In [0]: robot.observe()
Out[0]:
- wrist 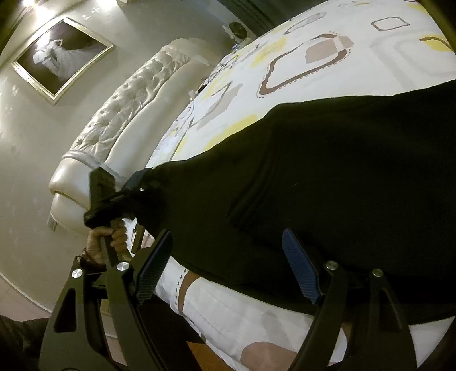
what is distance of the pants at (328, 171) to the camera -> The image puts the pants at (328, 171) at a depth of 14.3 centimetres.
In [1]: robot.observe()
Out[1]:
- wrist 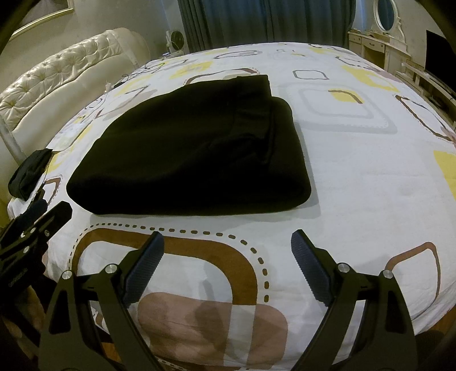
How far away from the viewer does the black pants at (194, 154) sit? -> The black pants at (194, 154) have a depth from the camera of 15.0 centimetres.
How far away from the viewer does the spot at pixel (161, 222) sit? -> The image puts the spot at pixel (161, 222) at a depth of 17.7 centimetres.
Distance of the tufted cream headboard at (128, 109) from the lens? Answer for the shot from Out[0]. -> From the lens, the tufted cream headboard at (128, 109) is about 101.1 centimetres away.
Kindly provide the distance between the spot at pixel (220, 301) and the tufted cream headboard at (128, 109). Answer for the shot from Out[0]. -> Straight-line distance, the spot at pixel (220, 301) to the tufted cream headboard at (128, 109): 128.1 centimetres.
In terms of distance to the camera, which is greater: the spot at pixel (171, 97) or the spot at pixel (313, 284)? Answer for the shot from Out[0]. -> Of the pair the spot at pixel (171, 97) and the spot at pixel (313, 284), the one farther out is the spot at pixel (171, 97).
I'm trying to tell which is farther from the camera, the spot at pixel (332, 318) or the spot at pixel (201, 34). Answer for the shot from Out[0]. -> Of the pair the spot at pixel (332, 318) and the spot at pixel (201, 34), the one farther out is the spot at pixel (201, 34).
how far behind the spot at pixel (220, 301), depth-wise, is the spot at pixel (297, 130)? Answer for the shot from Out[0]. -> The spot at pixel (297, 130) is farther from the camera than the spot at pixel (220, 301) by 2.7 centimetres.
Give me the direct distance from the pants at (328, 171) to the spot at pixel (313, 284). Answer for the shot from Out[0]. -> The straight-line distance between the pants at (328, 171) and the spot at pixel (313, 284) is 10.9 centimetres.
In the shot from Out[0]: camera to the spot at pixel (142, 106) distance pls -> The spot at pixel (142, 106) is at a depth of 105.8 centimetres.
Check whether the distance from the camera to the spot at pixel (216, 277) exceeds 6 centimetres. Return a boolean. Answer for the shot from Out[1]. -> True
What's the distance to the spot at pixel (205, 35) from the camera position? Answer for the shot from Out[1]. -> From the lens, the spot at pixel (205, 35) is about 209.1 centimetres away.
